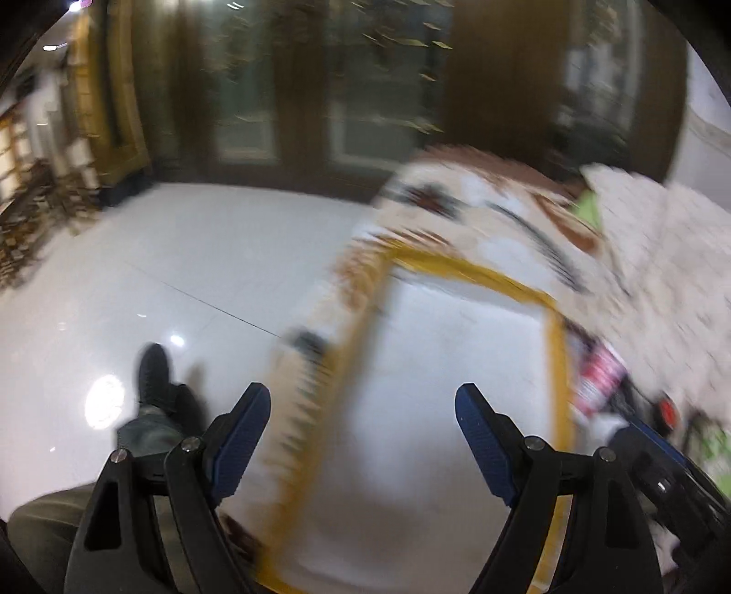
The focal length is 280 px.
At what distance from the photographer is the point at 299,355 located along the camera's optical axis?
23.2 centimetres

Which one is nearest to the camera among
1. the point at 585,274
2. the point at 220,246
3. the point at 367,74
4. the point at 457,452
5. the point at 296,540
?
the point at 296,540

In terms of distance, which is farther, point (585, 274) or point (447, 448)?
point (585, 274)

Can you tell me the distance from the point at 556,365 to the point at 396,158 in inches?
42.05

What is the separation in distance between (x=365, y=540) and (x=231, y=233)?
1197 mm

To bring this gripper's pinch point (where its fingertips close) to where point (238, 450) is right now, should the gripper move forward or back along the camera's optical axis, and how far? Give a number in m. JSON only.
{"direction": "back", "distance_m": 0.055}

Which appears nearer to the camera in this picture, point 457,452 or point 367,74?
point 457,452

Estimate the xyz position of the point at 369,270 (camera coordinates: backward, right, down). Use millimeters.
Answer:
(-246, 5, -32)

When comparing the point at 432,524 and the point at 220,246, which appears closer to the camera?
the point at 432,524

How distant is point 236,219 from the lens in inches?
45.46

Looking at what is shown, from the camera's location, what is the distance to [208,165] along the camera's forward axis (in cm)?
134.8

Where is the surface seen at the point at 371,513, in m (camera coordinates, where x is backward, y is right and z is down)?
(-0.151, 0.006, 0.139)

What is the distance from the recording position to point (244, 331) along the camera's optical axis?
764 mm

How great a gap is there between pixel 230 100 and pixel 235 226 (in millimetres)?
706

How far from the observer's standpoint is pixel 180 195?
1379 mm

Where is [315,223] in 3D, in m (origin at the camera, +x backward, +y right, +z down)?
(-1.124, -0.199, -0.348)

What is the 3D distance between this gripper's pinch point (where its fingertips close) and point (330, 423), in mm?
79

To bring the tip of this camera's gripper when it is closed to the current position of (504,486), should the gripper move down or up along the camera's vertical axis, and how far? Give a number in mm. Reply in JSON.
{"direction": "down", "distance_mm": 19}

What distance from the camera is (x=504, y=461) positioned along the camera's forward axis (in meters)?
0.067

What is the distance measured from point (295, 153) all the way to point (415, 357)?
1256mm

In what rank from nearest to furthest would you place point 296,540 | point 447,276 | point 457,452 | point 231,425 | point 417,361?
point 231,425, point 296,540, point 457,452, point 417,361, point 447,276

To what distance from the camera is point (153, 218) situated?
3.995 ft

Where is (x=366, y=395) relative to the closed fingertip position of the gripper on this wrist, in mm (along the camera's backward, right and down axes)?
(-75, 3, 32)

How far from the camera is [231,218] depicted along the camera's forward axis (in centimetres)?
115.9

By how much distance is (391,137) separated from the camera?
97.1 centimetres

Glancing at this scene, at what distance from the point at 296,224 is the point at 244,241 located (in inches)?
9.12

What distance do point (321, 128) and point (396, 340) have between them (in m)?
1.146
